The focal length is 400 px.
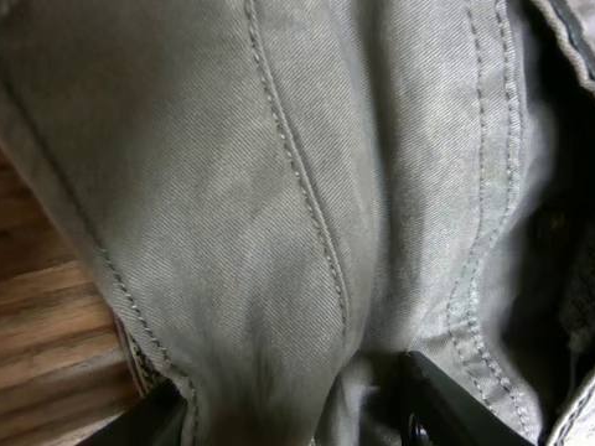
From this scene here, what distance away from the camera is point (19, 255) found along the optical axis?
7.0 cm

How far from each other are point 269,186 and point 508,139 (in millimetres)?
59

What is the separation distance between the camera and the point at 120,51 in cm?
6.4

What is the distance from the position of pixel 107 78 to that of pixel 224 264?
0.119 ft

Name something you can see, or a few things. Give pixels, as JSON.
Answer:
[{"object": "open pocket", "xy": [584, 249]}]

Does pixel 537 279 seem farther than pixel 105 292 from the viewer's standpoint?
Yes

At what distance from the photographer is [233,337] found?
0.257 feet

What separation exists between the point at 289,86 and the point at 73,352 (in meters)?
0.066

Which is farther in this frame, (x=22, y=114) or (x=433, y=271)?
(x=433, y=271)

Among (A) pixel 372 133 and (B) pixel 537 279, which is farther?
(B) pixel 537 279

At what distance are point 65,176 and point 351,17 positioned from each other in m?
0.059

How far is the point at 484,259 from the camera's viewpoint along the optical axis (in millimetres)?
104

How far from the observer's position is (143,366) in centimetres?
8.2

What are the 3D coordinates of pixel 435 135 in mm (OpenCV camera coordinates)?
(29, -19, 84)

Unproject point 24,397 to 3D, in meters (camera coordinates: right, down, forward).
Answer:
(-0.052, 0.033, 0.078)

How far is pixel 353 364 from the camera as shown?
0.095 meters

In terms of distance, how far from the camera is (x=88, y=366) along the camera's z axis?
8.2 centimetres

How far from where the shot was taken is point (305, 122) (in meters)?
0.075
